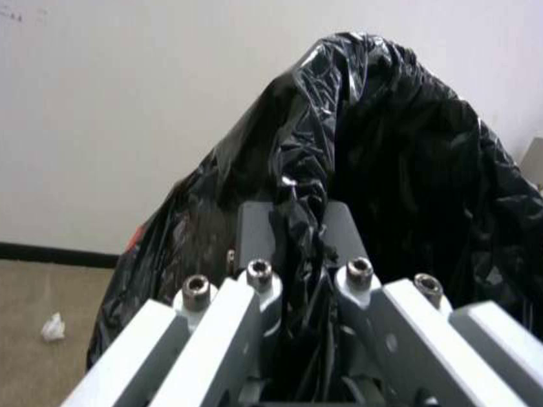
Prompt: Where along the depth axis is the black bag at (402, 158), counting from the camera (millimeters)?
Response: Roughly 213 mm from the viewpoint.

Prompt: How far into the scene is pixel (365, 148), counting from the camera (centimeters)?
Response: It's 19.9 cm away.

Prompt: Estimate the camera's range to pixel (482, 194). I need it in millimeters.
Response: Maybe 222 mm.

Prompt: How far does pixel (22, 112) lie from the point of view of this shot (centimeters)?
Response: Its depth is about 106.5 cm.

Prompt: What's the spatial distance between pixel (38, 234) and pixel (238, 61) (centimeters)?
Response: 95.7 cm or so.

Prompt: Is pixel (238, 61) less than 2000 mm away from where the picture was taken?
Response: yes

